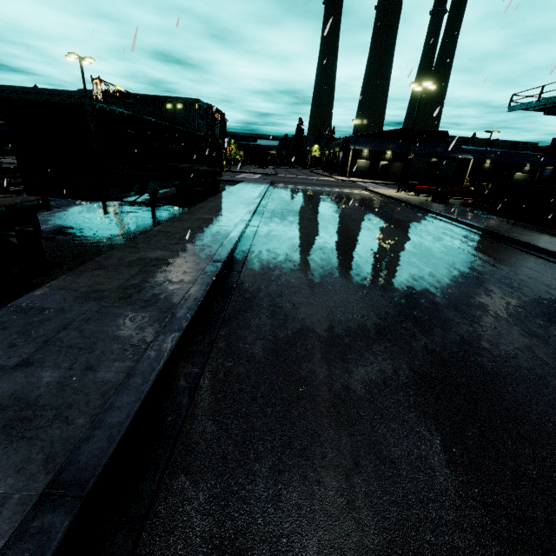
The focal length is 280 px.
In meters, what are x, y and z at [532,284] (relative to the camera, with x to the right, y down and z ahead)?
(6.97, 0.18, 7.62)

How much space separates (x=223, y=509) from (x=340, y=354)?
2489mm

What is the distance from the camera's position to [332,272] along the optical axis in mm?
7352

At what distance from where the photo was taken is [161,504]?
225cm

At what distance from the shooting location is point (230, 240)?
8398 mm

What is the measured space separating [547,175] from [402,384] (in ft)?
294

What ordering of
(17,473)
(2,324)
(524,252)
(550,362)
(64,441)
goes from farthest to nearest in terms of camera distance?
(524,252) → (550,362) → (2,324) → (64,441) → (17,473)

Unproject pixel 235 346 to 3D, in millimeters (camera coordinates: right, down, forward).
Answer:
(-636, 1029, 4195)

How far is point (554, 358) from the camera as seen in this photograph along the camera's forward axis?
4.51 meters

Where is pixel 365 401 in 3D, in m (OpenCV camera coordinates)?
(1.06, 1.51, 3.39)

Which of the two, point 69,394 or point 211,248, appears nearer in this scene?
point 69,394

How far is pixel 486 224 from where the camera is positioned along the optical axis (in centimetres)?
1484

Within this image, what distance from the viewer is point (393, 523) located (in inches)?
88.5

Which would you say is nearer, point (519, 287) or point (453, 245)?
point (519, 287)

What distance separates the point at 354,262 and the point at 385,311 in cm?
288

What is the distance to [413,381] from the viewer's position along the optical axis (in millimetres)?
3771

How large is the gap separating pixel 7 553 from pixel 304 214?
14.8 meters

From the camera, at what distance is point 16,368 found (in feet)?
10.2

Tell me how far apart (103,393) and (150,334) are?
1.05 meters

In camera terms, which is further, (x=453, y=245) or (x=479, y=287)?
(x=453, y=245)

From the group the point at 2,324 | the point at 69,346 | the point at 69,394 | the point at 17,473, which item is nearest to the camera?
the point at 17,473

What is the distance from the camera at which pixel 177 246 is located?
7.56 m

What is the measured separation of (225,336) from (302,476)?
7.60 feet
